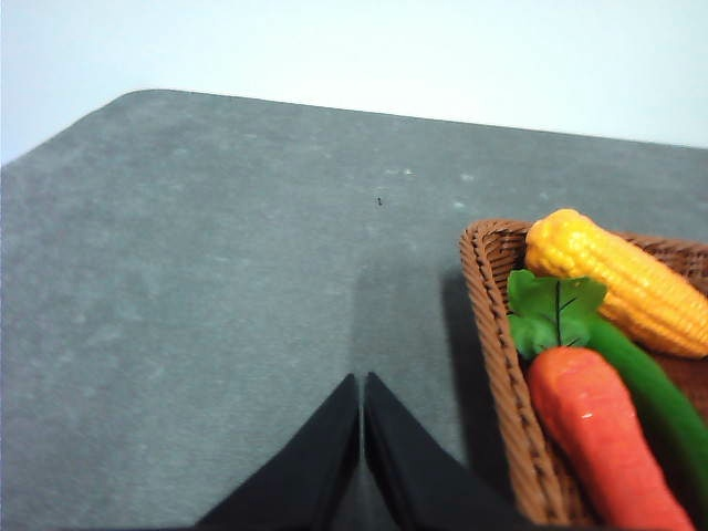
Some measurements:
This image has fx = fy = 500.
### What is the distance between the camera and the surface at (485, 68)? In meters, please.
The depth is 0.690 m.

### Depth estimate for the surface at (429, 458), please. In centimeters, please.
The surface at (429, 458) sits about 8.5 cm away.

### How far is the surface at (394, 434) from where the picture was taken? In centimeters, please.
The camera is 9.3 cm from the surface at (394, 434).

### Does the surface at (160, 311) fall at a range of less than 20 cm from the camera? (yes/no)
no

